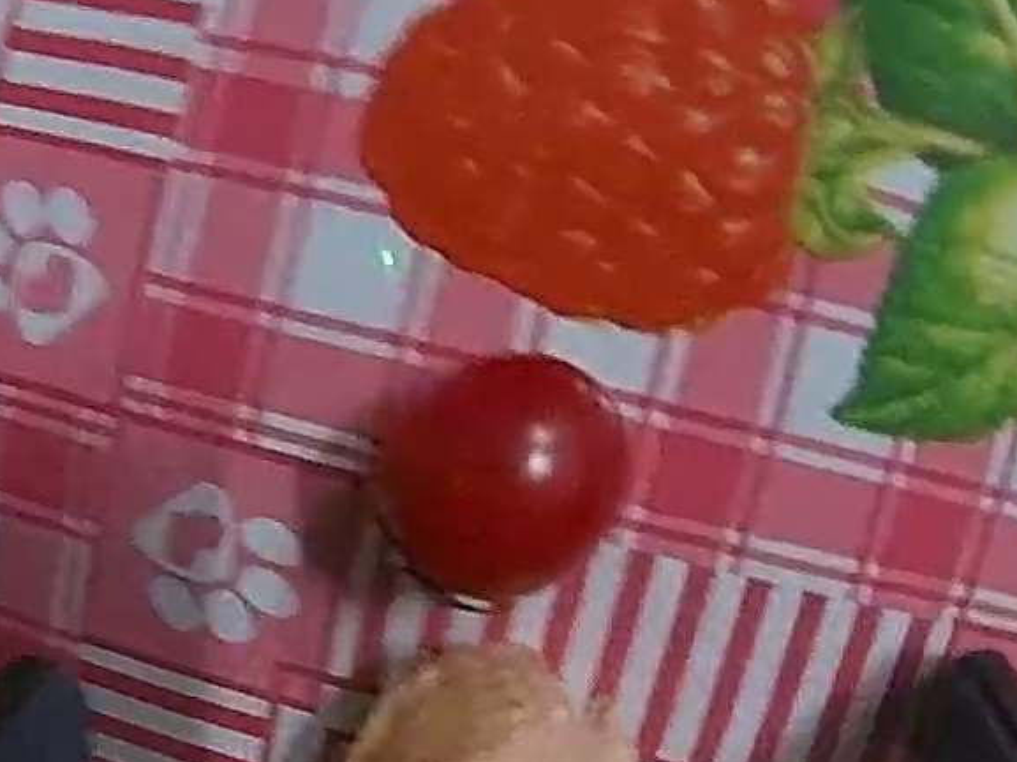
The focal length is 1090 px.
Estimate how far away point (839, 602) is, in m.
0.101
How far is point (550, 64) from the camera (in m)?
0.099
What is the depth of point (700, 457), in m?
0.101
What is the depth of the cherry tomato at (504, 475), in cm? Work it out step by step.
True span ≈ 2.3 cm
Endpoints: (392, 537), (616, 415)
Span in pixels = √((616 − 392)² + (537 − 415)²) = 255 px
Distance = focal length × true span / span in pixels = 1090 × 2.3 / 255 = 9.8 cm
